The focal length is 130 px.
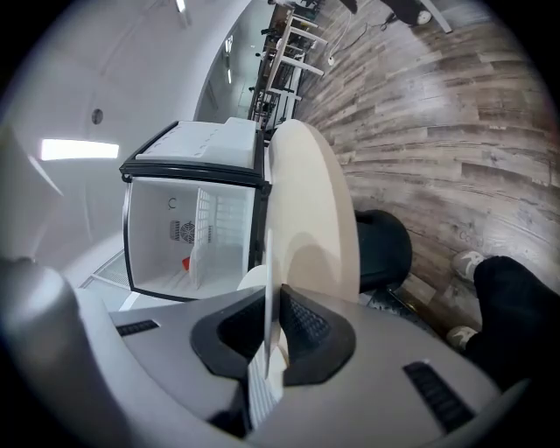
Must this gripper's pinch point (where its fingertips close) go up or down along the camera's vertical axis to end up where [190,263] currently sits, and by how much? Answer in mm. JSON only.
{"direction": "down", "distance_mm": 78}

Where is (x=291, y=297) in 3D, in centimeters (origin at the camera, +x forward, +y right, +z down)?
(8.7, 0.9, 5.2)

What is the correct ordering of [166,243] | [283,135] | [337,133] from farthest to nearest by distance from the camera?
[337,133] → [166,243] → [283,135]

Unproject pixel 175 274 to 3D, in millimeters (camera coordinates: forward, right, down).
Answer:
(463, -440, 213)

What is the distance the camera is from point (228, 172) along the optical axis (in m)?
0.337

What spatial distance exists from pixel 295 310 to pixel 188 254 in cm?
63.7

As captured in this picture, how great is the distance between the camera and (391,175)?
654 mm

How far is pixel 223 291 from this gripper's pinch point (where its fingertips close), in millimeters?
419

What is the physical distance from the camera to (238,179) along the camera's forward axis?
1.161 ft

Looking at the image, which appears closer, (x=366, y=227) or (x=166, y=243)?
(x=166, y=243)

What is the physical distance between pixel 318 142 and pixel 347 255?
140mm

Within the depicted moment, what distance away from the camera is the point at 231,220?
1.923ft

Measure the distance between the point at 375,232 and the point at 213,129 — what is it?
1060mm

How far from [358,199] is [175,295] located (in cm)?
119.5

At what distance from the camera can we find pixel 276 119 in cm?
289.1

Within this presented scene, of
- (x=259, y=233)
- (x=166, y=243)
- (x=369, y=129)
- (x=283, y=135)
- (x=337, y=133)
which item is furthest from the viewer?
(x=337, y=133)

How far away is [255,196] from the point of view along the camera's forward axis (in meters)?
0.401

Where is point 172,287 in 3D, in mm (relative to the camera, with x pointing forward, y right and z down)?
(379, -384, 229)

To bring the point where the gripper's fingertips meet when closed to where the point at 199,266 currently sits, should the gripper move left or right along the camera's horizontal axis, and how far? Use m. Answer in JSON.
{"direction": "left", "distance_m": 0.285}

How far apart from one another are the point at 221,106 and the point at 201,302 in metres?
4.752

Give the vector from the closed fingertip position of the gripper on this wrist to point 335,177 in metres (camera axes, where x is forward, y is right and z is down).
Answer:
(0.015, 0.063, -0.100)

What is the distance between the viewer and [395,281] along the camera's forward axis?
53.3 cm

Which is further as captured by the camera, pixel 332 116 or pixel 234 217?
pixel 332 116

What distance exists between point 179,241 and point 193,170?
0.390 metres

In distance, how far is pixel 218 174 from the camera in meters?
0.332

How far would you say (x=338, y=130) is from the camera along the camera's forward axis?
1142 millimetres

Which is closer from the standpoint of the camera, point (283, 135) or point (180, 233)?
point (283, 135)
